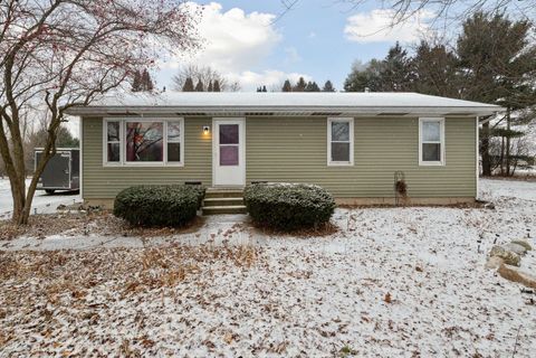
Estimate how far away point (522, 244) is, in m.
4.971
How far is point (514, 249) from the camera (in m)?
4.799
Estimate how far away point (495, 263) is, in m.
4.258
